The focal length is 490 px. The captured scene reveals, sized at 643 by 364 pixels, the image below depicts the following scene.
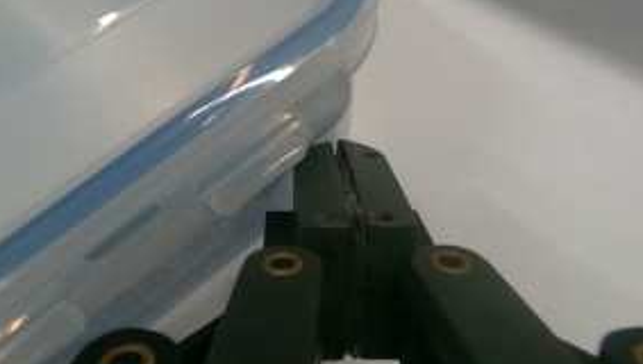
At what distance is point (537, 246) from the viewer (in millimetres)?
124

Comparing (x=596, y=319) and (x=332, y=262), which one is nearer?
(x=332, y=262)

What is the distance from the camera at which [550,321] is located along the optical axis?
11.7 cm

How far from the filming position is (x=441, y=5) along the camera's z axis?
0.511 feet

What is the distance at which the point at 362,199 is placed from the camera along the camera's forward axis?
0.297ft

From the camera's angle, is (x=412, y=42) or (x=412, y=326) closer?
(x=412, y=326)

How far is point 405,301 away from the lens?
77 mm

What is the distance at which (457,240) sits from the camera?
12.6 cm

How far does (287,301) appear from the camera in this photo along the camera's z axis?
0.066 m

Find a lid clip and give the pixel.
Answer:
(260,174)

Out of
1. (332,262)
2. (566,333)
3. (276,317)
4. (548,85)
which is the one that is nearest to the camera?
(276,317)

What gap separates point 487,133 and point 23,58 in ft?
0.504

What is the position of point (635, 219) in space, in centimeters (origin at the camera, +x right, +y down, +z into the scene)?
(7.7, 0.9, 12.6)

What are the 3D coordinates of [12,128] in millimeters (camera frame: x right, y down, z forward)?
(-98, -17, 149)

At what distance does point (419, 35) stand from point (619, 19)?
59mm

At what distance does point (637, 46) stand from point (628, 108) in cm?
2.2

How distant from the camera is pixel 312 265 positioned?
74mm
